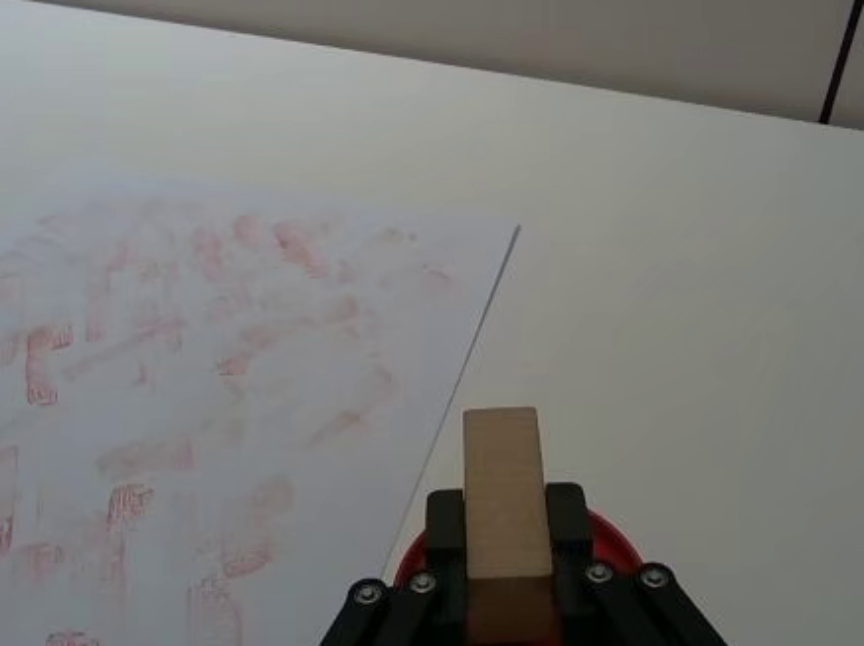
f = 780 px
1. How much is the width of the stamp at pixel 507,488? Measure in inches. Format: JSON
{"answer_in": 0.7}
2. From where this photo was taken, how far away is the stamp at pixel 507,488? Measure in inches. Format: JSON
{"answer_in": 6.4}
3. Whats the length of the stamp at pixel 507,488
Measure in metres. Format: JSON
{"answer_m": 0.049}
